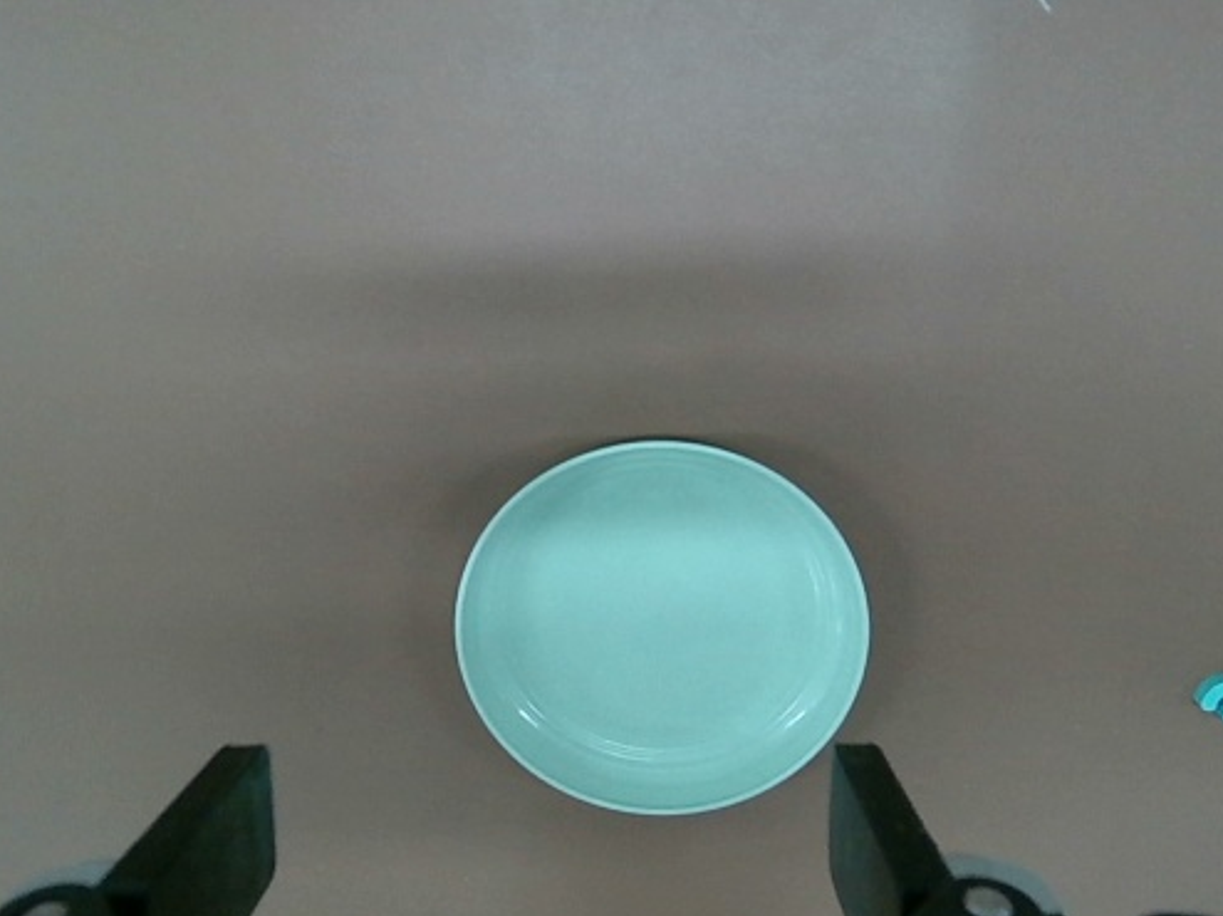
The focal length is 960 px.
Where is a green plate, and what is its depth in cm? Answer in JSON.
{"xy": [664, 627], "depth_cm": 47.6}
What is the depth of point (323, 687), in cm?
49.8
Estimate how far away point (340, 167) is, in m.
0.431
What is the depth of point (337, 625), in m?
0.488
